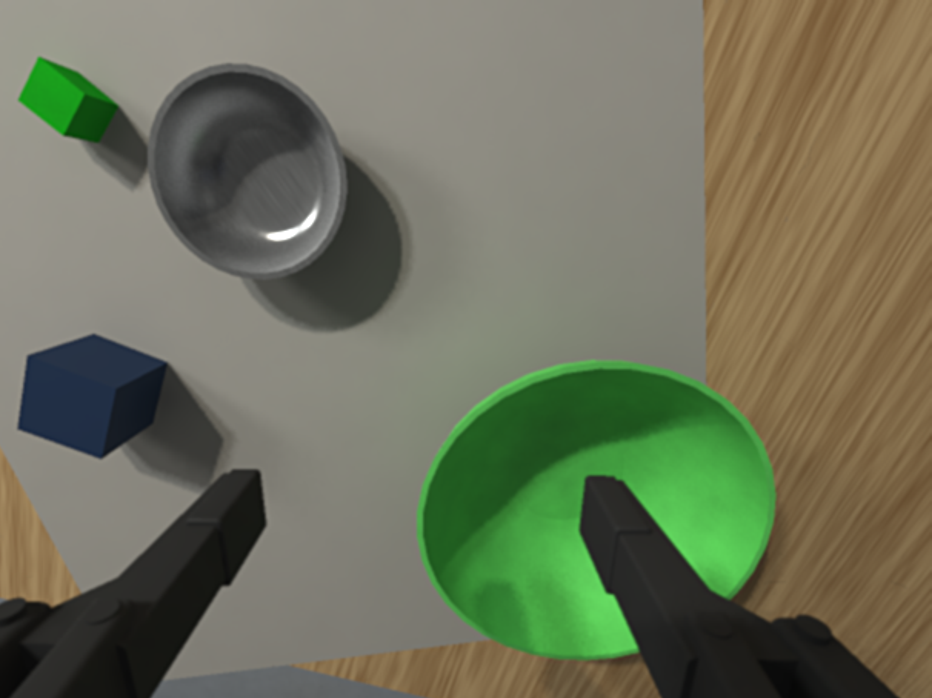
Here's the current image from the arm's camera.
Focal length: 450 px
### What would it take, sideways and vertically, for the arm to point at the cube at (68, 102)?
Left: 160 mm, up: 122 mm

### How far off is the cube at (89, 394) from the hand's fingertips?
196 mm

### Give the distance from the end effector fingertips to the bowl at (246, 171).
190 mm

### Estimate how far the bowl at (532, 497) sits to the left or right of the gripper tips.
Right: 60 mm

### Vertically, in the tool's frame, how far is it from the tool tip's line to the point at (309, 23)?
Up: 158 mm

